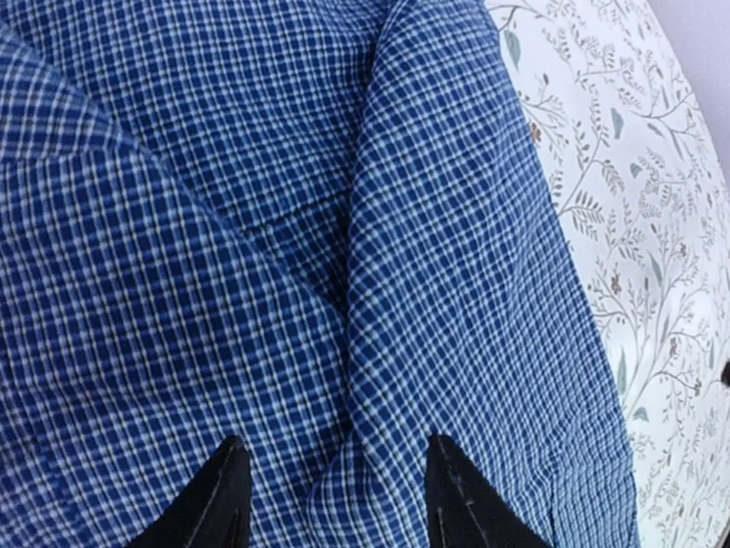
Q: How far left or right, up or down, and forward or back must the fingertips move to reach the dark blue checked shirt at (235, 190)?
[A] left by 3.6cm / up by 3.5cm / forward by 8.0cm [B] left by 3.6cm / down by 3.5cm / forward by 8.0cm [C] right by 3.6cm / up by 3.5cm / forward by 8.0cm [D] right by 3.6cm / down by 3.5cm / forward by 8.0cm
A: A
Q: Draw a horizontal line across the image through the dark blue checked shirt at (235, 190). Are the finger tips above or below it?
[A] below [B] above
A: A
